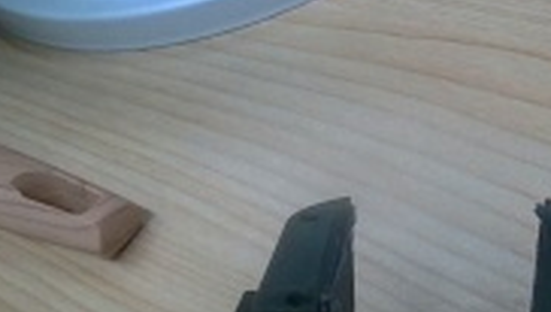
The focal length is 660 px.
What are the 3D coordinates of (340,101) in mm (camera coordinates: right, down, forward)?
(18, -14, 178)

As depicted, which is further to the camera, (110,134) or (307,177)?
(110,134)

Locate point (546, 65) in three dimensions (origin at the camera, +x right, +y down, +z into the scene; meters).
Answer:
(0.069, -0.023, 0.162)

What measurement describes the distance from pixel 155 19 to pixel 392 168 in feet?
0.308

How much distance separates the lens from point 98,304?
0.526ft

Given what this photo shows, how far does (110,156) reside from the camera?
19.2 cm

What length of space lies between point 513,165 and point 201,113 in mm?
88

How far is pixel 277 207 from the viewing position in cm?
16.1

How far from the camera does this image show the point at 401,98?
6.73 inches

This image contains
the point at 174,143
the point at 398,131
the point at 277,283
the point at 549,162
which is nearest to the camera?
the point at 277,283

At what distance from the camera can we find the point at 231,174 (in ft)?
0.568

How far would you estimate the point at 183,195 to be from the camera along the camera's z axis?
0.174 m

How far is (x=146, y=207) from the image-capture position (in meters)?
0.176

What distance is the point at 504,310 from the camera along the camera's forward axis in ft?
0.410

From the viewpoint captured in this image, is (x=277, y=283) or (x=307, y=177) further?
(x=307, y=177)

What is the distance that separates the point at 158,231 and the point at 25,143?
6.2cm

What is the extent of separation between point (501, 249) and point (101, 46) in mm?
146

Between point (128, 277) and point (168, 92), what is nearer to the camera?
point (128, 277)

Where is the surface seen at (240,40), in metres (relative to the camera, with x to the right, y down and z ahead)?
(-0.009, -0.034, 0.207)

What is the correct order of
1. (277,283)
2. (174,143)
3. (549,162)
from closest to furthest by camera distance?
1. (277,283)
2. (549,162)
3. (174,143)

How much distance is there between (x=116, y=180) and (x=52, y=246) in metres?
0.024

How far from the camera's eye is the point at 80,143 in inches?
7.86
